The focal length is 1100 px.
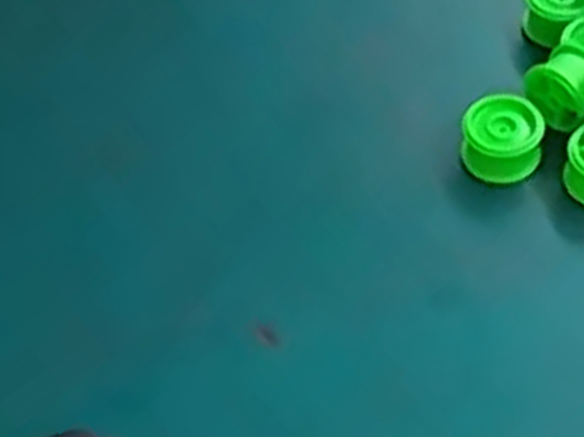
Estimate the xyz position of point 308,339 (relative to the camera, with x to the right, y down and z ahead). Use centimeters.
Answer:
(0.7, 4.8, 43.1)

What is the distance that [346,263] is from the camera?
1.472 ft

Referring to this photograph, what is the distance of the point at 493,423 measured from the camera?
0.41m

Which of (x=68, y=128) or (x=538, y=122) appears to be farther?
(x=68, y=128)

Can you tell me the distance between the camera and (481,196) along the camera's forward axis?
0.47m

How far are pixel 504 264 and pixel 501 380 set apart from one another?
5.3 cm

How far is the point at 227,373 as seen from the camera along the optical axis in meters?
0.42

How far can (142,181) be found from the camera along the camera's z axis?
476 millimetres

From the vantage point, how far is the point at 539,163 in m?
0.47

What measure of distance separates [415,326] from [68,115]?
190mm

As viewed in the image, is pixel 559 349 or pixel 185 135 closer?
pixel 559 349

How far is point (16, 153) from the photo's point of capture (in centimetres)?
50.1

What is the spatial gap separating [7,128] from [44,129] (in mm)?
18

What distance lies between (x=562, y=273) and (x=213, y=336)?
0.15 m

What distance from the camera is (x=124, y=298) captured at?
1.474 ft

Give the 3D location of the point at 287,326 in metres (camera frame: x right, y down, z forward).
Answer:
(-0.002, 0.043, 0.433)

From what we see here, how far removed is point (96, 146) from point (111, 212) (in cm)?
3.9

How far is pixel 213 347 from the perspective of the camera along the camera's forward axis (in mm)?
432

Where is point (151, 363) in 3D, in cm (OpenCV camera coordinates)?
(-5.6, 5.7, 43.5)

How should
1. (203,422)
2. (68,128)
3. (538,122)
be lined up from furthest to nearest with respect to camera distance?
(68,128)
(538,122)
(203,422)

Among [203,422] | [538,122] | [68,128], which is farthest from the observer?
[68,128]

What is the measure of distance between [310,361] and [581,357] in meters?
0.11
